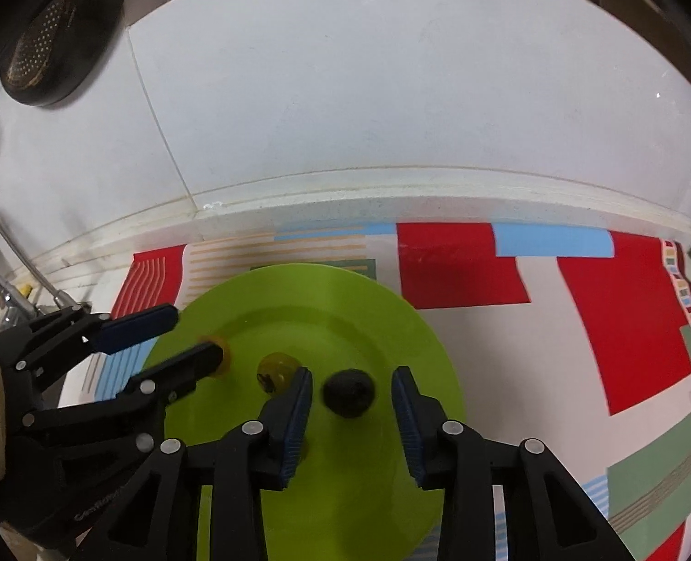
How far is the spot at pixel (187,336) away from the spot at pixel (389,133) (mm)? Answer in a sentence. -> The real-world distance between the spot at pixel (187,336) and the spot at pixel (389,133) is approximately 211 mm.
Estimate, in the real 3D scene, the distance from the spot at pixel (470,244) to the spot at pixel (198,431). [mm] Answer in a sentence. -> The straight-line distance between the spot at pixel (470,244) and the spot at pixel (198,431) is 247 mm.
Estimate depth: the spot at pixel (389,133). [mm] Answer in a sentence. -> The spot at pixel (389,133) has a depth from the camera of 189 mm.
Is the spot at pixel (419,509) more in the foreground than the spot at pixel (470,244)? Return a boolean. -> true
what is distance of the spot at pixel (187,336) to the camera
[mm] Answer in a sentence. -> Looking through the camera, the spot at pixel (187,336) is about 182 mm away.
